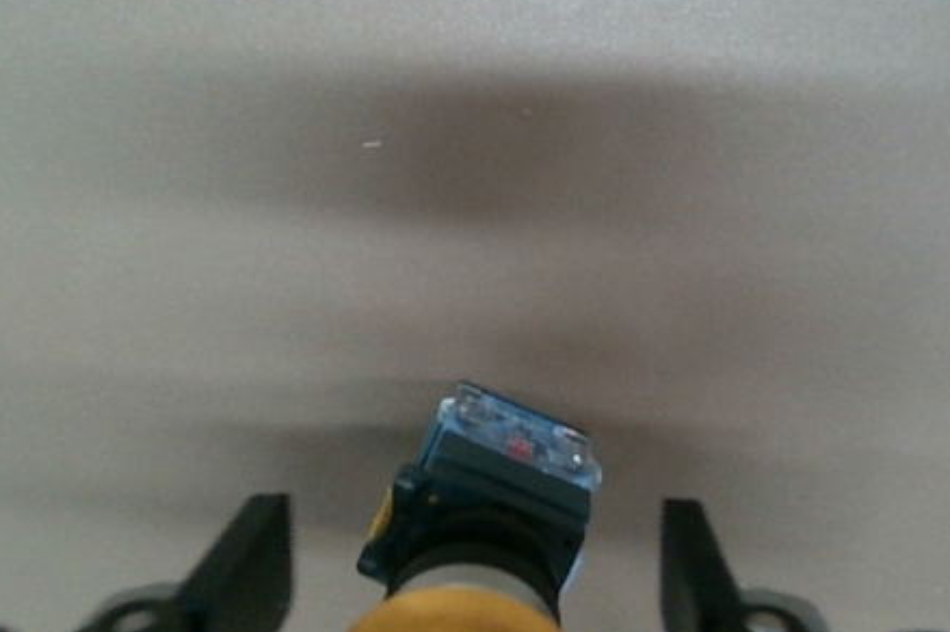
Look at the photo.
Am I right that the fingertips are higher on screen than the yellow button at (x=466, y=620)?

Yes.

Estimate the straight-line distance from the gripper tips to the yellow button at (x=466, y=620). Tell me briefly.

The fingertips are 5.3 centimetres from the yellow button at (x=466, y=620).

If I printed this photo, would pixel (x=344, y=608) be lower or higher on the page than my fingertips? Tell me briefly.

In the photo, pixel (x=344, y=608) appears lower than the fingertips.

